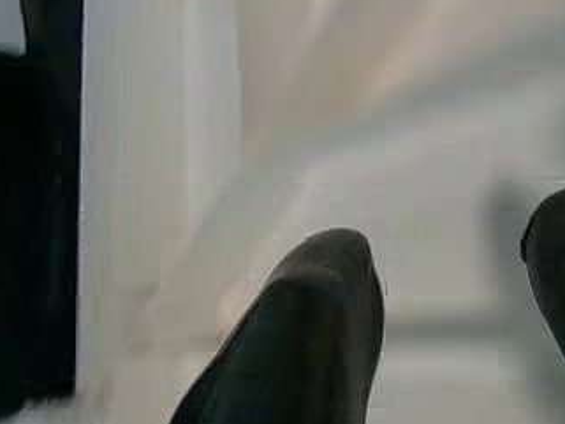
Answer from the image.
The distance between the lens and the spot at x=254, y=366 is 0.070 meters.
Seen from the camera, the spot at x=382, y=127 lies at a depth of 0.189 meters.
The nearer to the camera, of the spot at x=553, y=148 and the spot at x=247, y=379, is the spot at x=247, y=379.
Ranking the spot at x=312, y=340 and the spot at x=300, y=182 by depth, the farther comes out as the spot at x=300, y=182.
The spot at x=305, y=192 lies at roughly 0.215 meters from the camera.
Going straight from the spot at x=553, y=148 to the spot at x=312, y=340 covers 0.095 meters.
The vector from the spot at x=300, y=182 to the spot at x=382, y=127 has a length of 0.038 meters.
